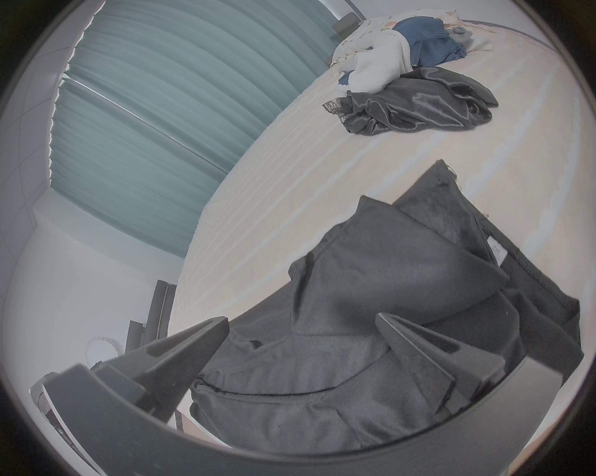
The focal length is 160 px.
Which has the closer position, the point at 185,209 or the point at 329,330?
the point at 329,330

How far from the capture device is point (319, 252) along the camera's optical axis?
0.19 metres

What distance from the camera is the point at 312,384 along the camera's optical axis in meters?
0.13

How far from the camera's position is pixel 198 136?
114.2 cm

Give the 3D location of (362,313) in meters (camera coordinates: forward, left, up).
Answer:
(0.131, -0.058, -0.068)

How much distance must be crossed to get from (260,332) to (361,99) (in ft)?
1.26

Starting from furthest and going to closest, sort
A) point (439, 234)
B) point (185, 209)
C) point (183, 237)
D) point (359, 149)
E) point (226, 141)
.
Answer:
point (183, 237) > point (185, 209) > point (226, 141) > point (359, 149) > point (439, 234)

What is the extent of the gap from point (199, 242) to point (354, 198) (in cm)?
88.6

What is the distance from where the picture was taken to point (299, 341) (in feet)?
0.53

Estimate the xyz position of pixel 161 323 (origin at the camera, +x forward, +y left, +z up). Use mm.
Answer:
(1465, 1684, -1064)

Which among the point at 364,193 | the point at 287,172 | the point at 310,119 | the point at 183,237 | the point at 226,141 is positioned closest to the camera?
the point at 364,193

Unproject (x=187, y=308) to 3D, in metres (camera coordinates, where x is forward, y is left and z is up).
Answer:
(0.534, 0.441, -0.282)

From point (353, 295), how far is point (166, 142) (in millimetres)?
1816

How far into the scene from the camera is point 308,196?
0.27 metres

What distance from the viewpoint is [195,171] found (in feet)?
4.46

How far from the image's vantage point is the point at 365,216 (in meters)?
0.16

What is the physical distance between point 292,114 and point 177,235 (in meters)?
2.10

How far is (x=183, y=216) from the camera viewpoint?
1701mm

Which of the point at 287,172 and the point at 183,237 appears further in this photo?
the point at 183,237

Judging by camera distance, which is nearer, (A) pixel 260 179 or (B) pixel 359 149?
(B) pixel 359 149

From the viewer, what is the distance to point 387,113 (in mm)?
177

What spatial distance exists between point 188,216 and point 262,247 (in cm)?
192.1

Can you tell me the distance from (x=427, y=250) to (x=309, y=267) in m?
0.13
